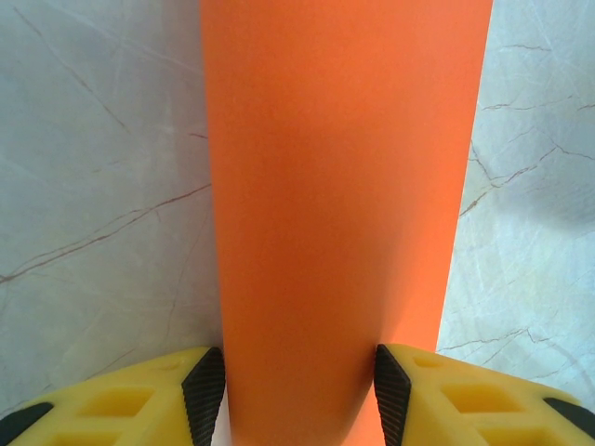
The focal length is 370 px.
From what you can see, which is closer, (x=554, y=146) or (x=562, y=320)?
(x=554, y=146)

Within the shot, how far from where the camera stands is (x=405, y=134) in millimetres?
89

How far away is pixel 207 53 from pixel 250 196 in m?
0.03

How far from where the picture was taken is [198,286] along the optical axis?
3.29 inches

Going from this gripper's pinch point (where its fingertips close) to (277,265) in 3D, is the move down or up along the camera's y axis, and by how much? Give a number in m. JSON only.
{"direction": "up", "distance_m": 0.026}

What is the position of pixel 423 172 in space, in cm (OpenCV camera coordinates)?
(3.5, -1.4, 9.8)

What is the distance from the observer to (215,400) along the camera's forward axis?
0.09 m

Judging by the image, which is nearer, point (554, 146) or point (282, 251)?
point (282, 251)

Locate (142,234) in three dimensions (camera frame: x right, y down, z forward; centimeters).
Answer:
(-3.0, 0.2, 7.4)

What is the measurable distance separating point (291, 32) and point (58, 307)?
0.07 metres

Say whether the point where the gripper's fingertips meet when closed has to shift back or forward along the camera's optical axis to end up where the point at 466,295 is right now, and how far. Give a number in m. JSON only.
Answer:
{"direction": "forward", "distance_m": 0.043}

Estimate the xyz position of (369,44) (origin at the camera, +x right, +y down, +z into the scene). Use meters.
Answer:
(0.016, -0.037, 0.075)

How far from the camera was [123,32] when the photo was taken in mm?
62

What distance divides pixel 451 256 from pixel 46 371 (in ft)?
0.38

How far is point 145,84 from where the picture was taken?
6.6 cm

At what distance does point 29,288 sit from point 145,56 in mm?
48

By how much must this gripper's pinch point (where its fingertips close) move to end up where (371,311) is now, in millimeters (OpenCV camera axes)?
(20, -12, 2)

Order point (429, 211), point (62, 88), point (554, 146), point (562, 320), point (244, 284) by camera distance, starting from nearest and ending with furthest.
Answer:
point (62, 88), point (244, 284), point (429, 211), point (554, 146), point (562, 320)

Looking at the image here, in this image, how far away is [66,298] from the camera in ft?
0.23

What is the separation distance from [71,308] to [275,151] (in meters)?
0.05

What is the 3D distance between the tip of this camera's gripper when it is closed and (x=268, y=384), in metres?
0.009

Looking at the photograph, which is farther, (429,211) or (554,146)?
(554,146)

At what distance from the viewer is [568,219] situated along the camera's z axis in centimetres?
15.5

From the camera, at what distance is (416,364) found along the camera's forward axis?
0.07m

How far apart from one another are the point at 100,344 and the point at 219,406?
37 millimetres

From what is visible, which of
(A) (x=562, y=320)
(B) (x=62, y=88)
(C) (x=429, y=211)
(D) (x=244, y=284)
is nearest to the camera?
(B) (x=62, y=88)

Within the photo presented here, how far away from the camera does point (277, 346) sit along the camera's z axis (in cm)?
8.4
